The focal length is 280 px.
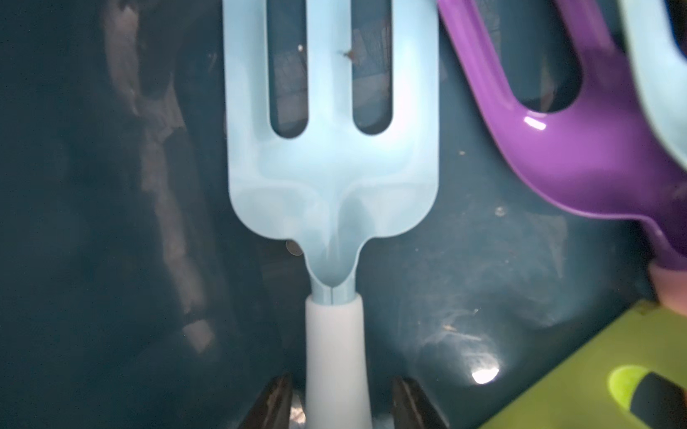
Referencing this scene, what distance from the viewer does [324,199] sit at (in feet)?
0.285

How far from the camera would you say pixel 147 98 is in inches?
3.60

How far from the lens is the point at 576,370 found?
86mm

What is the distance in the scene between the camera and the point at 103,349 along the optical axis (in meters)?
0.098

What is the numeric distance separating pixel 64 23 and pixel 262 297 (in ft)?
0.340

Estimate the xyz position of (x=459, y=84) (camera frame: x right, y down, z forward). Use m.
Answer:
(0.034, -0.036, 0.085)

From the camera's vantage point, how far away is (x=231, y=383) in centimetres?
9.6

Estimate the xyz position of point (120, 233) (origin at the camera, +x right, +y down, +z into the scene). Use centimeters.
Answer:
(-7.7, 0.6, 9.4)

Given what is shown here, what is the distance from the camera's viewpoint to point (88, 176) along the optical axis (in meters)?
0.093

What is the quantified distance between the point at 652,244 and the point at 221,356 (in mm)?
138

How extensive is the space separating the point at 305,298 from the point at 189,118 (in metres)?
0.067

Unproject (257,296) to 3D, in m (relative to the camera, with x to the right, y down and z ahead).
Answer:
(-0.029, 0.027, 0.094)

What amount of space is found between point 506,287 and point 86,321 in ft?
0.480

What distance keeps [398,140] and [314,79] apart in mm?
31

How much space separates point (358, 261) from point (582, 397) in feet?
0.245

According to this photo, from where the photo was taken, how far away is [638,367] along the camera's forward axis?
0.077 meters

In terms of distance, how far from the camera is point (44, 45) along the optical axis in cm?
9.2

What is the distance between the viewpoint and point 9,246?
96 millimetres
